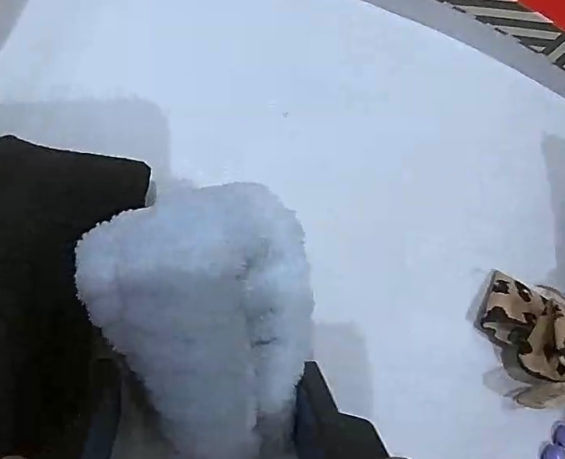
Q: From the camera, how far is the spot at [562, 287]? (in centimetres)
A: approximately 19.0 cm
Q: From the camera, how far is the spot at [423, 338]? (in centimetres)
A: approximately 16.6 cm
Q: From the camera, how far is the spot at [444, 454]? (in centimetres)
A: approximately 15.9 cm
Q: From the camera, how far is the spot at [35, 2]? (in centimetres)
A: approximately 15.9 cm
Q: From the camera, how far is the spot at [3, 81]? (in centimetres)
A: approximately 14.9 cm
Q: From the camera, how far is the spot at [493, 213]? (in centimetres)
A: approximately 18.7 cm
